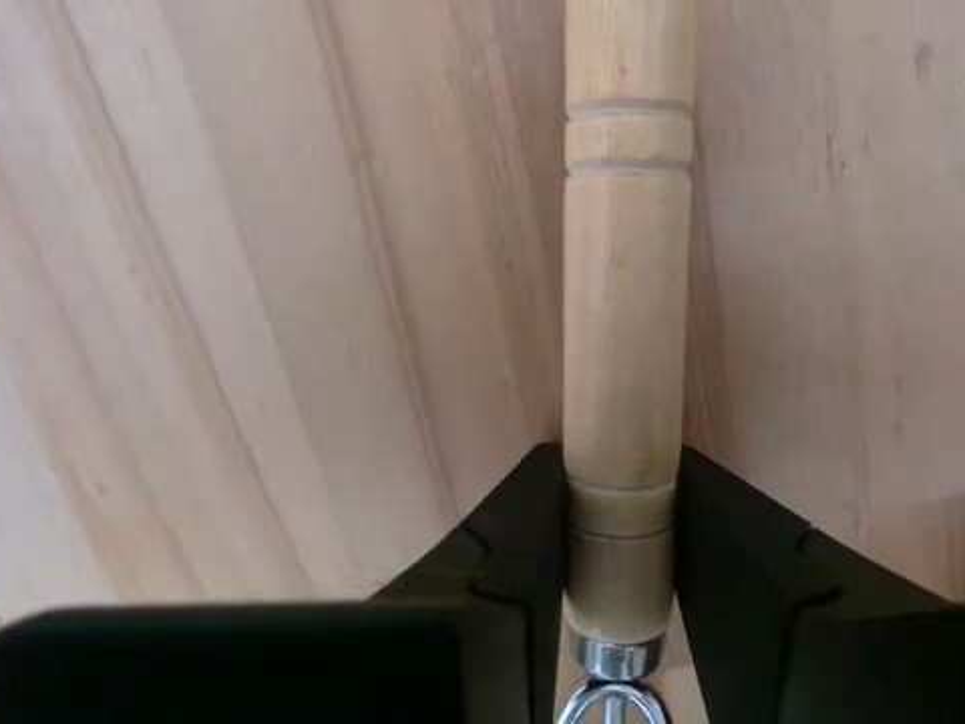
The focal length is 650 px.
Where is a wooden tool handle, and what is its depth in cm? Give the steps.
Position in the image: (630, 37)
Edge pixels: (565, 320), (683, 322)
Size in pixels = √((683 − 565)² + (322 − 320)²) = 118 px
Physical size ≈ 1.6 cm
Distance from the camera = focal length × physical size / size in pixels = 650 × 1.6 / 118 = 8.8 cm
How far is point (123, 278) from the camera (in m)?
0.102
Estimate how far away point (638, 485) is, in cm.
9.1
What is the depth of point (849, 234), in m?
0.098
